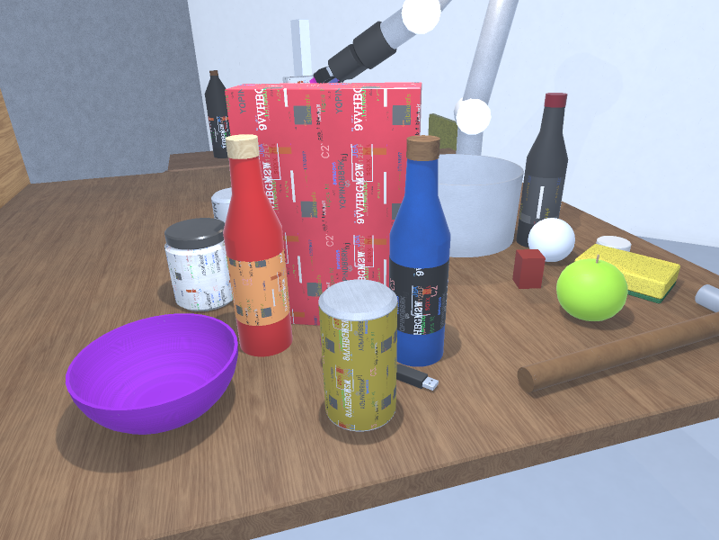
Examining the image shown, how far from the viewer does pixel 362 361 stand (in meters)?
0.402

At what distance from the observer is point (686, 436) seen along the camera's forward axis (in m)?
1.677

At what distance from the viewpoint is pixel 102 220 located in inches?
37.64

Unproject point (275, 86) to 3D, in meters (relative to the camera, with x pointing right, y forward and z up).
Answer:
(-0.085, 0.501, 0.185)

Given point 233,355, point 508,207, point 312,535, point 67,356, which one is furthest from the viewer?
point 312,535

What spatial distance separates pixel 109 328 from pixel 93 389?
16.4 centimetres

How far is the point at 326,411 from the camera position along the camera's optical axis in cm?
45.3

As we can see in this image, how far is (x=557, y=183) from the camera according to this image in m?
0.744

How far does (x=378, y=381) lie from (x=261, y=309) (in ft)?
0.543

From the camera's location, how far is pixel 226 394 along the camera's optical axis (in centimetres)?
48.9

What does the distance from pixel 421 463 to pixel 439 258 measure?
18.4 centimetres

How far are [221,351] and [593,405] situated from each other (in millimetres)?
364

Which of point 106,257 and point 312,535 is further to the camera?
point 312,535

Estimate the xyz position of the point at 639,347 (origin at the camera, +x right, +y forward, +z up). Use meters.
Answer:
(0.288, 0.509, -0.080)

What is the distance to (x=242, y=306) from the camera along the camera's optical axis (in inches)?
20.50

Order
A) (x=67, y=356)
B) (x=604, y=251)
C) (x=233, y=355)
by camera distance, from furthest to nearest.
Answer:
(x=604, y=251) → (x=67, y=356) → (x=233, y=355)

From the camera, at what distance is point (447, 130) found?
266.1cm

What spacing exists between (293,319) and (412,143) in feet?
0.875

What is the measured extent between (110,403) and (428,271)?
322 millimetres

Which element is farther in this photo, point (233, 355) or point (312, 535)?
point (312, 535)

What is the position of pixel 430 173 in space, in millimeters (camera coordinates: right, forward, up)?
(65, 448, 87)

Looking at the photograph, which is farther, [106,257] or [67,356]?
[106,257]

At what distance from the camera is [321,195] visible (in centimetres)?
52.5
